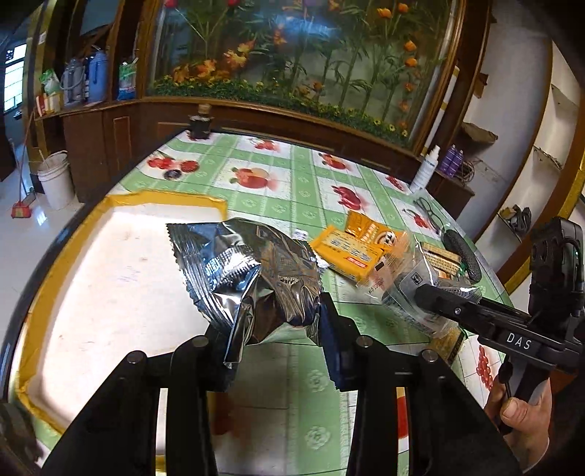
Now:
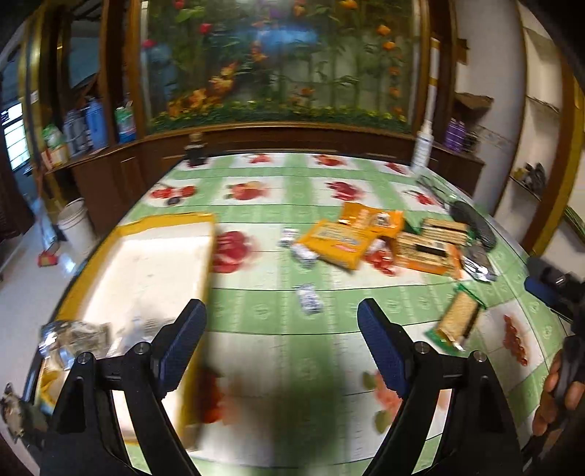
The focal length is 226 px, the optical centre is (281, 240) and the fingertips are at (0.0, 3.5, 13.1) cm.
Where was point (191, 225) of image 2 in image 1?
[197, 208]
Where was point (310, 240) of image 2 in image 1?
[321, 247]
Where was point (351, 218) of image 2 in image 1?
[359, 230]
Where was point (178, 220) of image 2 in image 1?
[182, 200]
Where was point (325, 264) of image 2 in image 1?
[334, 274]
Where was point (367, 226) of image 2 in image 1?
[375, 242]
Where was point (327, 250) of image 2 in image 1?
[338, 261]
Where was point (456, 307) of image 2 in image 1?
[443, 332]
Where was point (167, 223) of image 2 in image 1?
[168, 200]
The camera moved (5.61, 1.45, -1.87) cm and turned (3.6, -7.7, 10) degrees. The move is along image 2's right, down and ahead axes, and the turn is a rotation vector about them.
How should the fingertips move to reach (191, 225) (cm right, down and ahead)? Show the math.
Same point in image 1: (197, 208)
Lens distortion: small
Corrected for the turn = (197, 208) rotated by (-3.6, 7.7, -10) degrees = (227, 235)
Shift in x = 227 − 191 = 36 px
Pixels from centre = 227 − 281 = -54 px
Depth = (focal length × move right − pixels from centre × move ahead) ÷ shift = (226 × 5.61 − (-54) × (-1.87)) ÷ 36 = (1267.86 − 100.98) ÷ 36 = 1166.88 ÷ 36 = 32.4 cm
Right of the camera ≈ -13.6 cm
Down from the camera ≈ -2.2 cm
Offset = (right, down, depth) − fingertips = (-13.6, -2.2, 32.4) − (0.0, 3.5, 13.1) = (-13.6, -5.7, 19.3) cm
If I closed now, would that point be between the fingertips? no
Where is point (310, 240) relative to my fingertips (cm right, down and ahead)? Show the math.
Same point in image 1: (321, 247)
Lens distortion: small
Corrected for the turn = (321, 247) rotated by (-3.6, 7.7, -10) degrees = (355, 252)
Shift in x = 355 − 310 = 45 px
Pixels from centre = 355 − 281 = 74 px
Depth = (focal length × move right − pixels from centre × move ahead) ÷ shift = (226 × 5.61 − 74 × (-1.87)) ÷ 45 = (1267.86 − (-138.38)) ÷ 45 = 1406.24 ÷ 45 = 31.2 cm
Right of the camera = (x − centre x) × depth ÷ focal length = (310 − 281) × 31.2 ÷ 226 = 4.0 cm
Down from the camera = (y − centre y) × depth ÷ focal length = (240 − 240) × 31.2 ÷ 226 = 0.0 cm
Offset = (right, down, depth) − fingertips = (4.0, 0.0, 31.2) − (0.0, 3.5, 13.1) = (4.0, -3.5, 18.1) cm
If I closed now, would that point be between the fingertips? no
